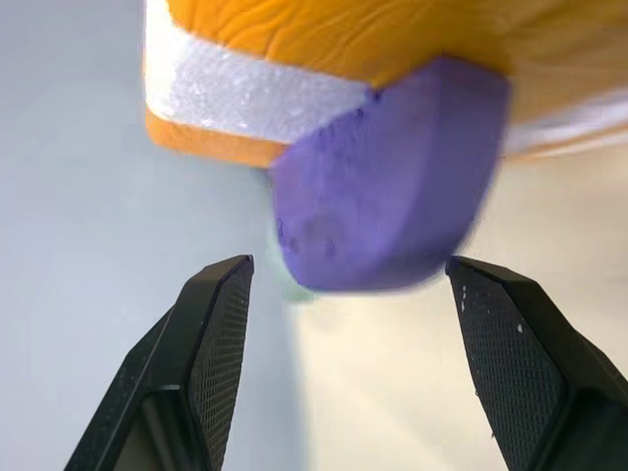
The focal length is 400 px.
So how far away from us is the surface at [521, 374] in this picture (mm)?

70 mm.

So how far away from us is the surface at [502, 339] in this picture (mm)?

77 mm.

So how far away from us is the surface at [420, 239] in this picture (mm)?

93 mm.

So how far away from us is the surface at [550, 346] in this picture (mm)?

65 mm.

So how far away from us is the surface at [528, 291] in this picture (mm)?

77 mm.

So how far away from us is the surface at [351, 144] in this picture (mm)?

105 mm.

